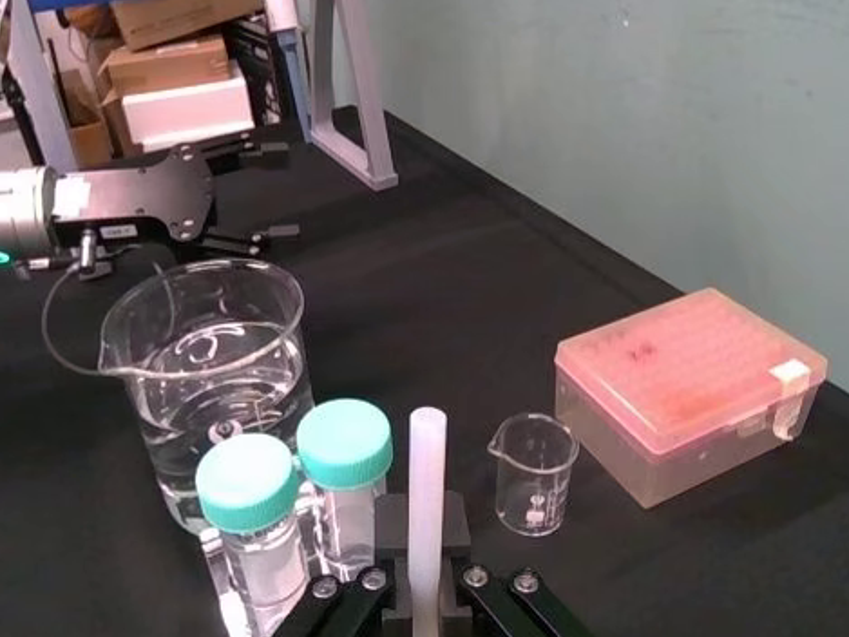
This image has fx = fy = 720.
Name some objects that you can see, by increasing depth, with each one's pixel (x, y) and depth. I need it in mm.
teal-capped clear bottle: [344, 447]; 248 mm
pink lidded plastic box: [674, 397]; 354 mm
small glass beaker: [536, 455]; 363 mm
small glass beaker: [209, 353]; 366 mm
white box: [180, 114]; 1789 mm
brown cardboard box: [201, 60]; 1803 mm
brown cardboard box: [113, 114]; 1852 mm
brown cardboard box: [91, 143]; 2157 mm

